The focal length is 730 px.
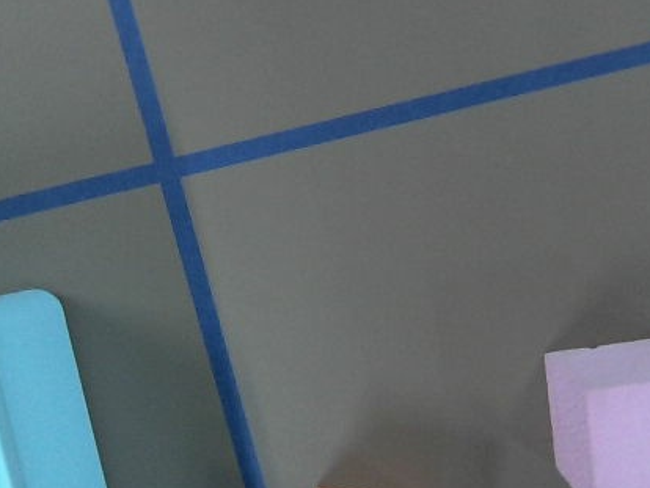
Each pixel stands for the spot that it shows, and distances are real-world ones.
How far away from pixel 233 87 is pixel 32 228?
0.12 meters

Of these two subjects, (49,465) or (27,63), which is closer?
(49,465)

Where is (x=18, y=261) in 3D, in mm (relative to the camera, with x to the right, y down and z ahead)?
(-148, 8, 355)

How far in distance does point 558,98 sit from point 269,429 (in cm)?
21.2

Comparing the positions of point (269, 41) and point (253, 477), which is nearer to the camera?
point (269, 41)

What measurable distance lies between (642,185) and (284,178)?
170 mm

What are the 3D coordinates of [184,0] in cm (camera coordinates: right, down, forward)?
(-6.5, -11.3, 34.0)

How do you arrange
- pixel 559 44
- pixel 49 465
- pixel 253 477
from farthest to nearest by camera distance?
pixel 253 477, pixel 559 44, pixel 49 465

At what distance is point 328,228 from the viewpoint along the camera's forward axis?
0.35 metres

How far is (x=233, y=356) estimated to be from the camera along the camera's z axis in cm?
35.8

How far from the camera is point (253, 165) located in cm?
34.8

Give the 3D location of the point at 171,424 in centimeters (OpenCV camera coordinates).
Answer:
(-7.5, 8.9, 36.2)

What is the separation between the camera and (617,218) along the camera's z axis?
1.132 ft

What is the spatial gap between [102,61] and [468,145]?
0.577 ft

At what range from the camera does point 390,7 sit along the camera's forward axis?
1.108ft

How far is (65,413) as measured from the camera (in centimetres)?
32.9

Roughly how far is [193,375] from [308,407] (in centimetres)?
5.8

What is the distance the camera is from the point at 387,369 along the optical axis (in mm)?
356

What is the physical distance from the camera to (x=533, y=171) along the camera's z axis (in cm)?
34.4

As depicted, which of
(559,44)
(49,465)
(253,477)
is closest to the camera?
(49,465)

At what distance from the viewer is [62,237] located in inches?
13.91

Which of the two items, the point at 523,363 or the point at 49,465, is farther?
the point at 523,363

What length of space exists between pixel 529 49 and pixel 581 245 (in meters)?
0.10
